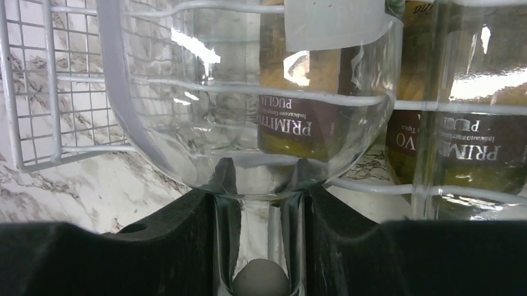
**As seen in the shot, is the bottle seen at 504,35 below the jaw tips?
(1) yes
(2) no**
2

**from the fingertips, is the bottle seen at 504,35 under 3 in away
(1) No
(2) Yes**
1

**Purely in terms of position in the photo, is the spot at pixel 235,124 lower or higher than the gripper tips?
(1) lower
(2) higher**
2

